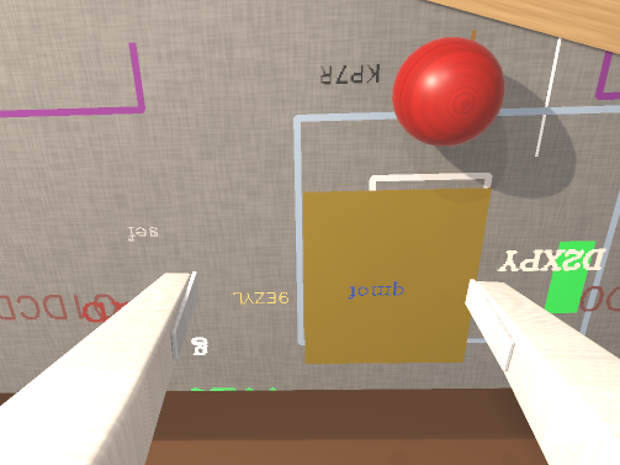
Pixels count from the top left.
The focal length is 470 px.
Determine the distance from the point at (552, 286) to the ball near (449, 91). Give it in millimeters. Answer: Around 143 mm, point to point.
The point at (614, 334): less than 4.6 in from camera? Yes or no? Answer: no
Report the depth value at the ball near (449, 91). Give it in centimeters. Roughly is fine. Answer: About 17 cm from the camera.
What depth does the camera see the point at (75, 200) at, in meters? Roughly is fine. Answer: It's 0.23 m away.
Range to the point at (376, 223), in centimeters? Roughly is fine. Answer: Roughly 24 cm.
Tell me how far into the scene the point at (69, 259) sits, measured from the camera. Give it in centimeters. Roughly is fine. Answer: Around 24 cm.
